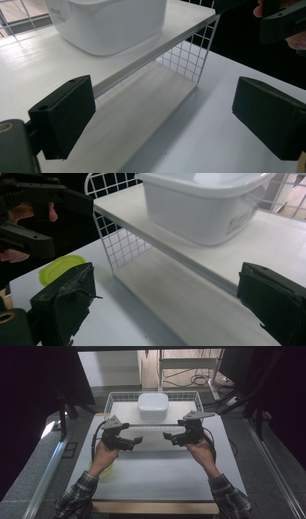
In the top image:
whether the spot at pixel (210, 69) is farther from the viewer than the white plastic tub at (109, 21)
Yes
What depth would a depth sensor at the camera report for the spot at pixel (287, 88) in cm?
43.6 centimeters
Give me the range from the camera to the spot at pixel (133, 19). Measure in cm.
15.7 centimeters
